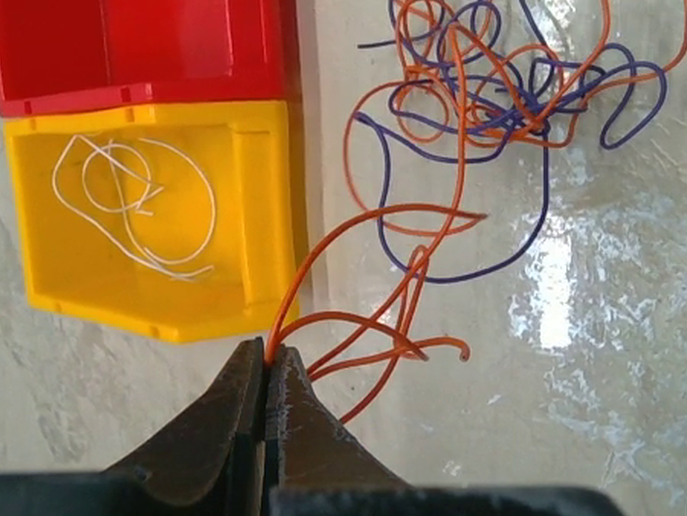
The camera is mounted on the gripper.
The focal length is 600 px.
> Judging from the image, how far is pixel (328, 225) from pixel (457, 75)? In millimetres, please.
105 millimetres
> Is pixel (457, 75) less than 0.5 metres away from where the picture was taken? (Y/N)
Y
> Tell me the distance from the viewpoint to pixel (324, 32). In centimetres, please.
31.0 centimetres
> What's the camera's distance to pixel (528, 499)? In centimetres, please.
3.4 centimetres
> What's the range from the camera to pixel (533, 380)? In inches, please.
11.4 inches
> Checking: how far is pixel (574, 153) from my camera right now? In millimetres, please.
259 millimetres
